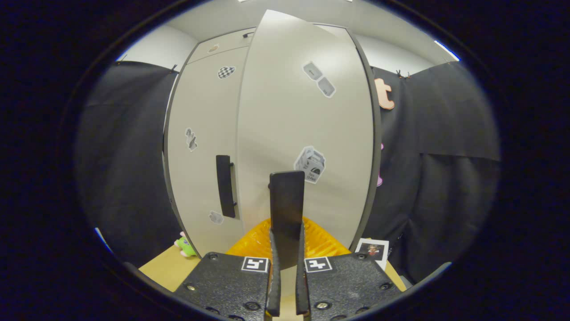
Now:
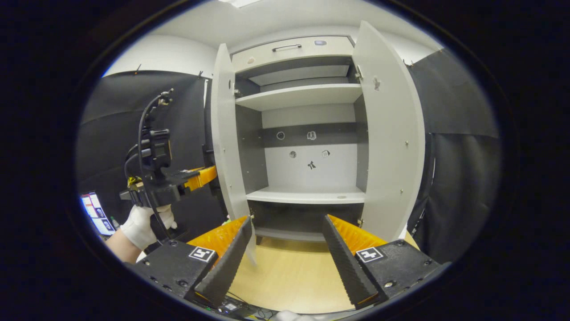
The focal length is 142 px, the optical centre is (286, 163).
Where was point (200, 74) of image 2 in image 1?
[174, 67]
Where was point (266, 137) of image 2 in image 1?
hidden
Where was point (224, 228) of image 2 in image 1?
moved
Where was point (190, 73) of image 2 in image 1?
[165, 66]
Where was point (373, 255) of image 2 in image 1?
on the gripper
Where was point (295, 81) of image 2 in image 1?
hidden
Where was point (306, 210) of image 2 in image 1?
hidden
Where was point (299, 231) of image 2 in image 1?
hidden
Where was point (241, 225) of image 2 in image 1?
moved
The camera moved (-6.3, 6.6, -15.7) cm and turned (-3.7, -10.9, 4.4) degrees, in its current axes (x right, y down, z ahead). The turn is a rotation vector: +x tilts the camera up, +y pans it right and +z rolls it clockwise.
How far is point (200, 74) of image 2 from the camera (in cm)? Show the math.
Match in image 1: (174, 67)
Lens distortion: too large to triangulate
Depth ≈ 82.4 cm
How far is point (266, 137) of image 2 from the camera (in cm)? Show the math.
Match in image 1: hidden, so can't triangulate
Depth ≈ 80.5 cm
